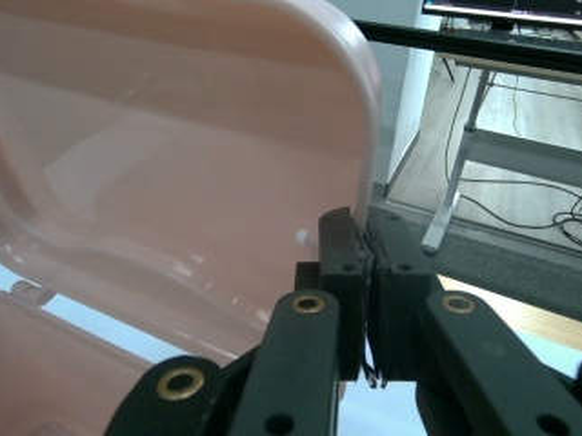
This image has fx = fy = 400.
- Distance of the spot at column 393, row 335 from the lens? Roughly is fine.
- 8 centimeters
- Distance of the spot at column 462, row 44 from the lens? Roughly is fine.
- 88 centimeters
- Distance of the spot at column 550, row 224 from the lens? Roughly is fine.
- 168 centimeters
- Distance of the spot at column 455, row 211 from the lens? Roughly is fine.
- 175 centimeters
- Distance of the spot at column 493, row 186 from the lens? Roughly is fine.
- 195 centimeters
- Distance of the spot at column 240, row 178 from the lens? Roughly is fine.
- 17 centimeters
